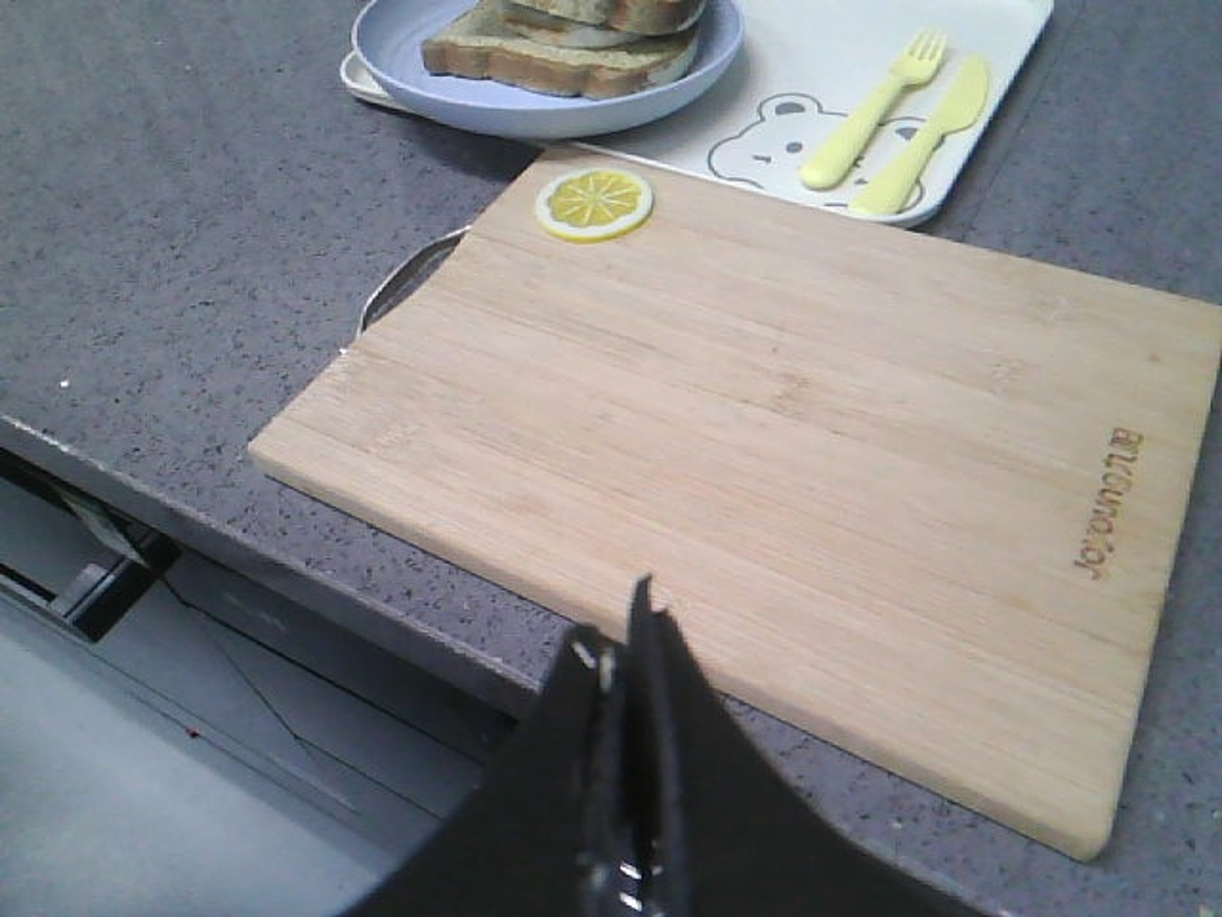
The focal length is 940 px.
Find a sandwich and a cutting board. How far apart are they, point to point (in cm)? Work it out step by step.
Sandwich: at (596, 48), depth ≈ 52.8 cm
Cutting board: at (892, 459), depth ≈ 35.1 cm
Difference in the image plane ≈ 25.1 cm
Depth difference = 52.8 − 35.1 = 17.7 cm
Total distance = √(difference in the image plane² + depth difference²) = √(25.1² + 17.7²) = 30.7 cm
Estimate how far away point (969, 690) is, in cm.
29.2
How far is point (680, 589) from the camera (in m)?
0.324
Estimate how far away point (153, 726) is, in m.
1.137
